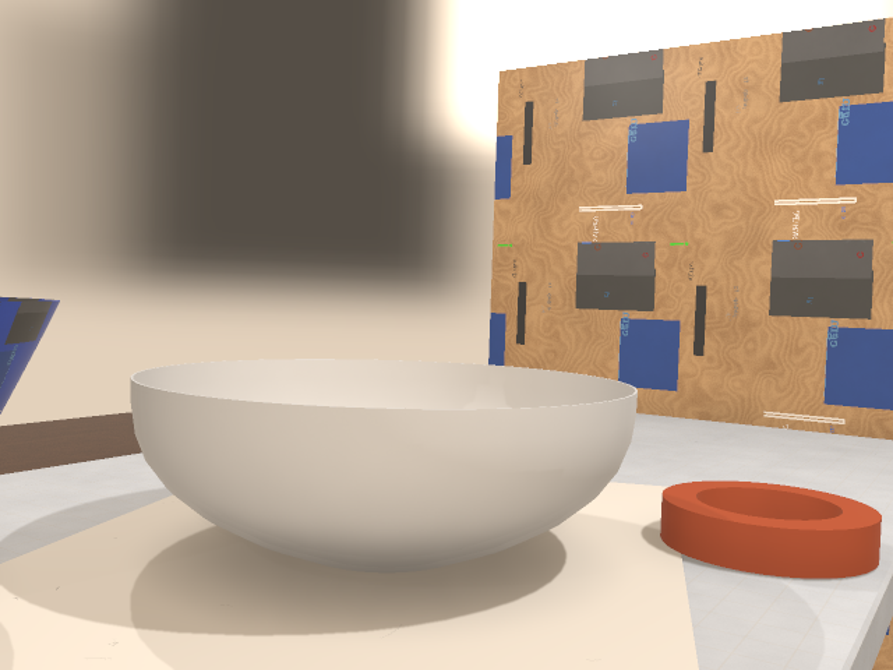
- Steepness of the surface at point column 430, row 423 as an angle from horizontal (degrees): 89
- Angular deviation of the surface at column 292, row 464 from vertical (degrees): 10
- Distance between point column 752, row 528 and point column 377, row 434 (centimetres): 21.3
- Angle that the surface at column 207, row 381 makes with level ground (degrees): 86
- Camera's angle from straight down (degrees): 88
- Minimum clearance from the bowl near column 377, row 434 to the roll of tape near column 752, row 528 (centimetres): 4.4
